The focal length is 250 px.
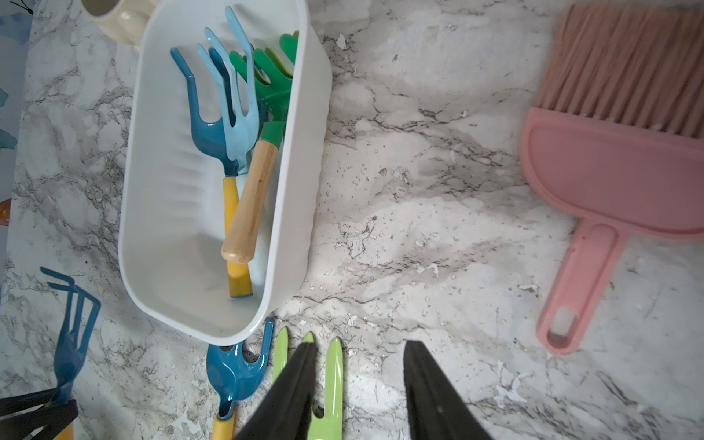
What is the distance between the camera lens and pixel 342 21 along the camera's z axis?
216 millimetres

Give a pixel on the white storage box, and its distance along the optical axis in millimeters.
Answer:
(171, 228), 241 millimeters

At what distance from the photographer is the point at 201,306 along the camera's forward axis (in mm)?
204

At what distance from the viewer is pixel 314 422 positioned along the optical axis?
0.687 ft

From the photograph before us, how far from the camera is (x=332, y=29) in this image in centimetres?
21.9

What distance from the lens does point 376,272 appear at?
20.1 centimetres

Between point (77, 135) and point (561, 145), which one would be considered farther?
point (77, 135)

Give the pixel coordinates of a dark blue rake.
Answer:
[208,133]

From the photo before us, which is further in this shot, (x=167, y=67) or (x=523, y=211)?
(x=167, y=67)

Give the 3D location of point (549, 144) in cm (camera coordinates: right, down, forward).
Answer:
(12.5, -4.4, 15.7)

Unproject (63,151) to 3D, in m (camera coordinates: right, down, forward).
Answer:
(-0.433, -0.093, 0.367)

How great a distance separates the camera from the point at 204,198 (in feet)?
0.869

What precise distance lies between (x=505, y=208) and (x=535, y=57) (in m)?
0.096

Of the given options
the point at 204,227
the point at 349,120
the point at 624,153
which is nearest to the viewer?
the point at 624,153

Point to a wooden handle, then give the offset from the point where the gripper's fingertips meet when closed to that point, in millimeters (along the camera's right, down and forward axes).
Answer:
[253,194], offset (-74, -67, 85)

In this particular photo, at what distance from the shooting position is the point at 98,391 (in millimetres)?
329

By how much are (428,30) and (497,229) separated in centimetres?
15.0

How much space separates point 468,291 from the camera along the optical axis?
177 millimetres

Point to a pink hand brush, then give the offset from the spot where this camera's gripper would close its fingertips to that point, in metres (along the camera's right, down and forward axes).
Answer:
[609,171], offset (0.153, -0.077, 0.052)

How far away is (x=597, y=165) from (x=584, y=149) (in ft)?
0.037

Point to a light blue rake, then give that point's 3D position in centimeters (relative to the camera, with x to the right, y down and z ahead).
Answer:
(240, 125), at (-9.4, -7.2, 20.5)

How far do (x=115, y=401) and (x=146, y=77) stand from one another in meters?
0.370
